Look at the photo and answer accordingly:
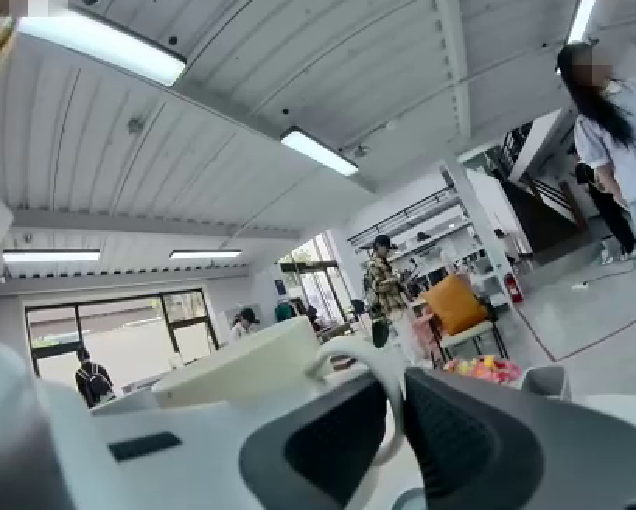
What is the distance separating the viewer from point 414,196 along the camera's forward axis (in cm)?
506.1

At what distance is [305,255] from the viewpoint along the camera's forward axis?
5911 mm

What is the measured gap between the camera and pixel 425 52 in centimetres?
169.9

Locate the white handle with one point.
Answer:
(397, 411)

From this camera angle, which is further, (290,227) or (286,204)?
(290,227)

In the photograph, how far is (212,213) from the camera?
3.566 metres

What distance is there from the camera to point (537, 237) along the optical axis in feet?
12.276

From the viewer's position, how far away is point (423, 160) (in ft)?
11.967

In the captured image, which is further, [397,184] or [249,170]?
[397,184]

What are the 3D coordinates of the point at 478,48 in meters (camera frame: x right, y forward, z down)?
(1.526, 1.614, -2.274)

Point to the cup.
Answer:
[243, 363]

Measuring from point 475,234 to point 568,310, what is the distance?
1.853 meters

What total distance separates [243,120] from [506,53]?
2.997 meters

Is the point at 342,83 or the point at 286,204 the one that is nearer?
the point at 342,83

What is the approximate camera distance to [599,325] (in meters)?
0.950

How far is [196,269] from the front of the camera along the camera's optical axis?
17.669 feet

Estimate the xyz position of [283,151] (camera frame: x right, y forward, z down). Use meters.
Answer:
(-0.450, 2.770, -1.225)

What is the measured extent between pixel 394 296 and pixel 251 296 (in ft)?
13.833

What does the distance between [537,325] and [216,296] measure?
5917 mm
